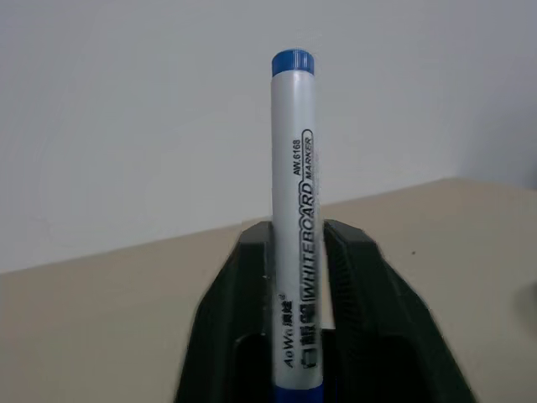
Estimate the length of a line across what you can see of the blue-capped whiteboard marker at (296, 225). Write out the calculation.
Physical size ≈ 1.3 cm
Edge pixels: (273, 226), (320, 225)
Size in pixels = √((320 − 273)² + (226 − 225)²) = 47 px
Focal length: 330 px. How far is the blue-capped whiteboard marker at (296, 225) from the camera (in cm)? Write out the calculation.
Depth = focal length × physical size / size in pixels = 330 × 1.3 / 47 = 9.1 cm
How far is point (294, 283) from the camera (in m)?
0.09
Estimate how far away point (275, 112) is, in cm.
9.7
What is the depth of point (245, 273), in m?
0.07
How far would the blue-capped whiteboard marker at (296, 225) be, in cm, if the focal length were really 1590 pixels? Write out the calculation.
Depth = focal length × physical size / size in pixels = 1590 × 1.3 / 47 = 44.0 cm
